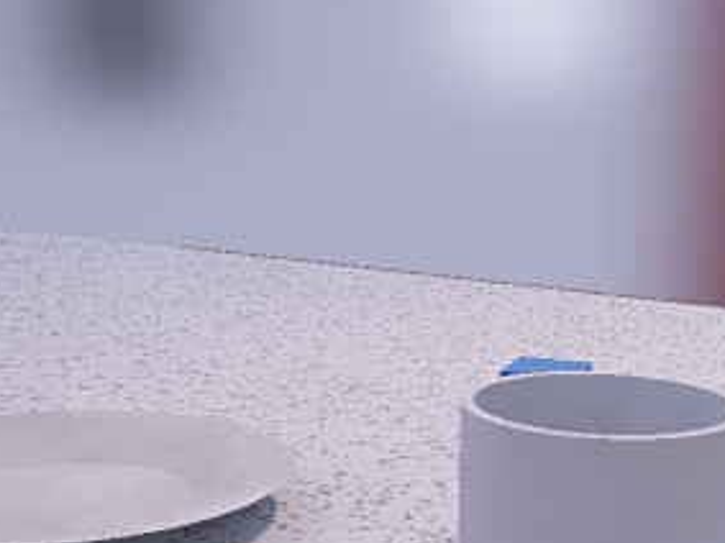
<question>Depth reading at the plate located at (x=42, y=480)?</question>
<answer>61.3 cm.</answer>
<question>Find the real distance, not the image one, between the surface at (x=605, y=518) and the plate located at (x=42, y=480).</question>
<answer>37.0 cm.</answer>
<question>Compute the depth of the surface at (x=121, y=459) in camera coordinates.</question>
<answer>64.0 cm.</answer>
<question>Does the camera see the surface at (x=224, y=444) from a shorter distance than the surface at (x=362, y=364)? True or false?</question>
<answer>True.</answer>
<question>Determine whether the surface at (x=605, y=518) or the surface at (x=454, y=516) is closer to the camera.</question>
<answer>The surface at (x=605, y=518).</answer>
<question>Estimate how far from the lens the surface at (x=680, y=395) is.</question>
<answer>35.4 cm.</answer>
